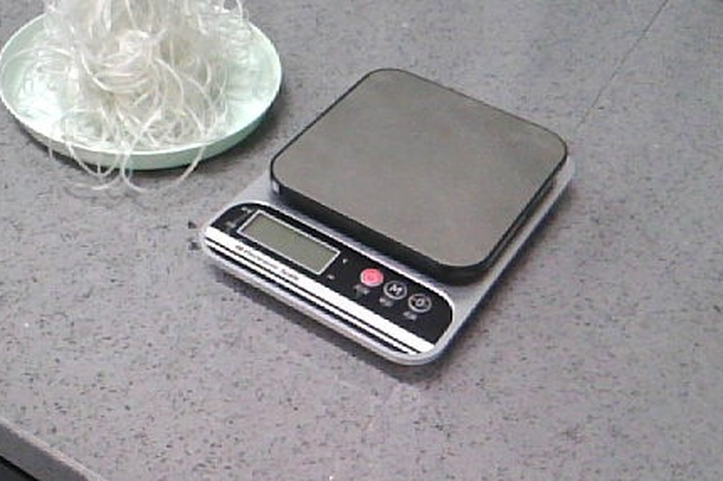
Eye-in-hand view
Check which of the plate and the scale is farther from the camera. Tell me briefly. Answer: The plate is further.
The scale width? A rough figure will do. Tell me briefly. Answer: 14 centimeters
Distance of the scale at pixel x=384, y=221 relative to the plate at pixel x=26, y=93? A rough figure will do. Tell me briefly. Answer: Looks like 26 centimeters.
